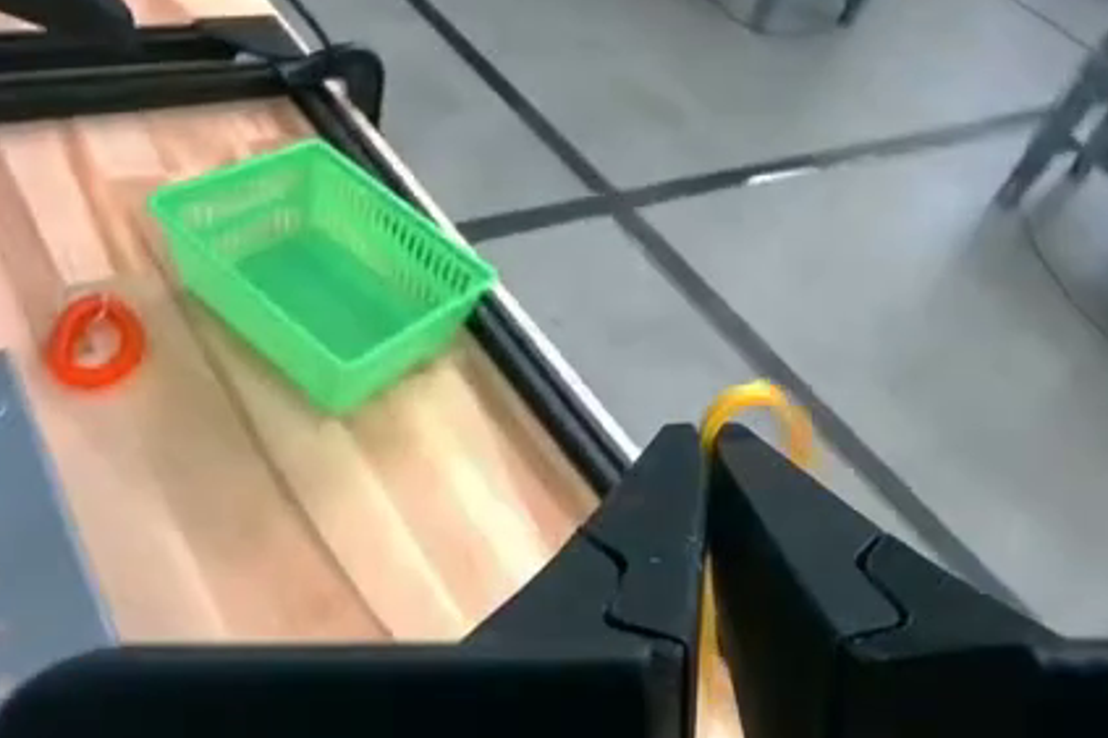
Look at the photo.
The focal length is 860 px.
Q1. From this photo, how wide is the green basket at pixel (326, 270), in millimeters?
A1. 154

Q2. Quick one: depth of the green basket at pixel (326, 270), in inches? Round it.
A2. 20

